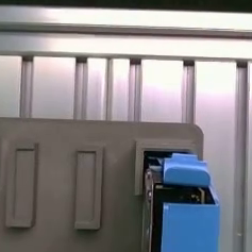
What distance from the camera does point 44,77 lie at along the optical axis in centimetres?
31.4

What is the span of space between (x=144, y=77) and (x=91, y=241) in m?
0.124

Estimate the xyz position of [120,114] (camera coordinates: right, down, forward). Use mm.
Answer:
(-3, -9, 310)

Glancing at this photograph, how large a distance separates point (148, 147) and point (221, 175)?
0.198 feet

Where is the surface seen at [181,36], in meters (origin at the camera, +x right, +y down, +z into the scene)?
(0.041, -0.066, 0.310)

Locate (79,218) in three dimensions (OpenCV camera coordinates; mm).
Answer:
(-32, 64, 295)

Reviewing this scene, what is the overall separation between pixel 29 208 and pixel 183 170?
0.574ft

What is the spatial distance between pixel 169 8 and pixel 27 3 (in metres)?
0.378

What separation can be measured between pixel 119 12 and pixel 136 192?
0.132m

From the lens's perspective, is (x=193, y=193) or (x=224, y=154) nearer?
(x=193, y=193)

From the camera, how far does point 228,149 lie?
30.6 centimetres

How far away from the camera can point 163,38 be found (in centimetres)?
31.0

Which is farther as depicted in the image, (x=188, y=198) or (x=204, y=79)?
(x=204, y=79)

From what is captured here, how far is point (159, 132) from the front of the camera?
0.992 feet

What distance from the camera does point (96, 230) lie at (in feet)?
0.981

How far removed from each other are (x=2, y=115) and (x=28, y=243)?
0.094 m

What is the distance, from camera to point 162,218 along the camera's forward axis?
15.2 cm

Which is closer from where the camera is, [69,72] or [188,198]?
[188,198]

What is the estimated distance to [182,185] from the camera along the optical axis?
154mm

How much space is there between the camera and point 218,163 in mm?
306

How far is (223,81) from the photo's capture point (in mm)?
307
